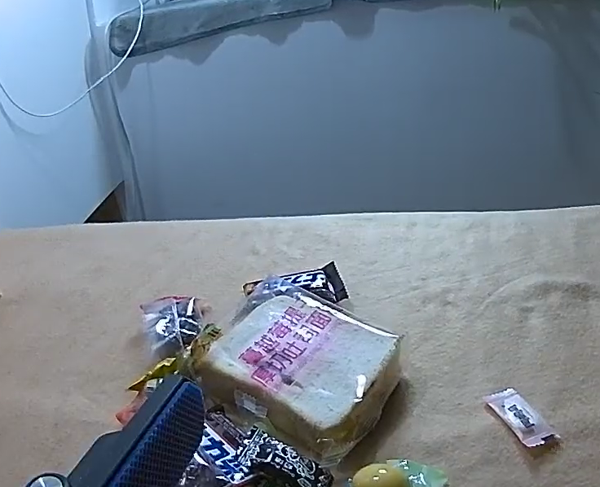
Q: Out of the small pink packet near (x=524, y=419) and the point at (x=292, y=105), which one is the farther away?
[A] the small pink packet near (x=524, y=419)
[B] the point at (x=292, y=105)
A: [B] the point at (x=292, y=105)
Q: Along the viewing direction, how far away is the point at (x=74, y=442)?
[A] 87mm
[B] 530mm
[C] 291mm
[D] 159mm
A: [C] 291mm
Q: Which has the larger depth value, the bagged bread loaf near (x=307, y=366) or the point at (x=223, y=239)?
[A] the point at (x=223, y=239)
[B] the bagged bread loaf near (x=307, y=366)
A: [A] the point at (x=223, y=239)
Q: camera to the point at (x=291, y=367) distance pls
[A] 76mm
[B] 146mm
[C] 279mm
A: [C] 279mm
